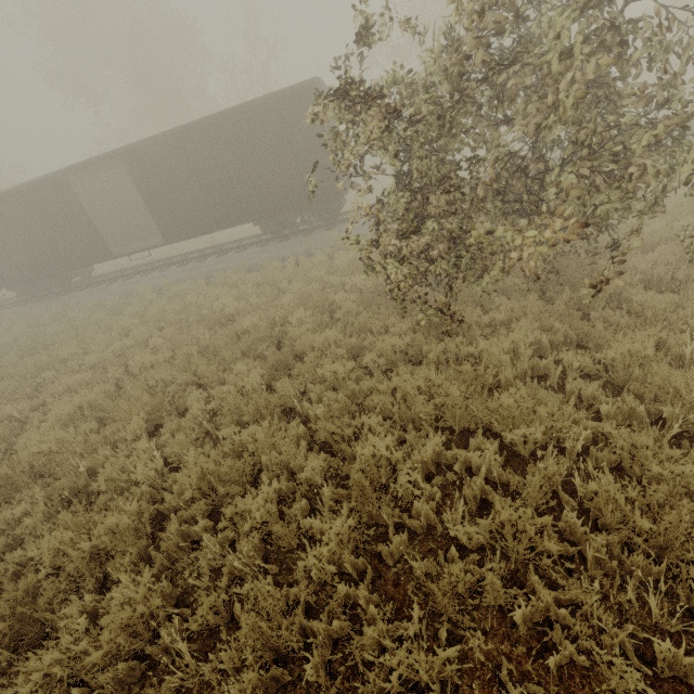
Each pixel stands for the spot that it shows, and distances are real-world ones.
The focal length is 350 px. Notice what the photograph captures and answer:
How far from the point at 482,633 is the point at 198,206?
15359 mm

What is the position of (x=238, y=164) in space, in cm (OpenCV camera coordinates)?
(-406, -681, 1293)

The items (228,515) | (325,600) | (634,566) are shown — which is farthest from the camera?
(228,515)

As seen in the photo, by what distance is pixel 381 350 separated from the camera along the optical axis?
626cm

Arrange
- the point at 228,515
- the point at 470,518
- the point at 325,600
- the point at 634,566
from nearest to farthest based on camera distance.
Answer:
the point at 634,566
the point at 325,600
the point at 470,518
the point at 228,515

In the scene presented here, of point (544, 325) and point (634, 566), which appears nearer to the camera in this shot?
point (634, 566)

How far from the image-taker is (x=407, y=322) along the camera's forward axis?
6688 mm

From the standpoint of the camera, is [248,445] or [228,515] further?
[248,445]

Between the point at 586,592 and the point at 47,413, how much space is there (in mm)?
10368

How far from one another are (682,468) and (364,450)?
287cm

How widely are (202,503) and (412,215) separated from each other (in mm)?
5123

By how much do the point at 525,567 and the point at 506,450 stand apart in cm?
134

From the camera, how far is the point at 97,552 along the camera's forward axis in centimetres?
411

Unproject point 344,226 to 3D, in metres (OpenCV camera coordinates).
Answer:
(-0.11, -4.95, 14.22)

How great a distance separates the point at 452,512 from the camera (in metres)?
3.62

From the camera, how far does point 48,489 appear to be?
5008 mm

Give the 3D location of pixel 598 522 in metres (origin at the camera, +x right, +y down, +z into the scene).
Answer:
(2.26, 1.57, 3.12)

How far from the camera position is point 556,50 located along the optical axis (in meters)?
4.00

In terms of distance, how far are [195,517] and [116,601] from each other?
1.07m

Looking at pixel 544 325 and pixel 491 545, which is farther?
pixel 544 325

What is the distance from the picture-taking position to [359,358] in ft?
21.8

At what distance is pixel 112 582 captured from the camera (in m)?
4.04

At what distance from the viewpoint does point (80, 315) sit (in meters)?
13.8
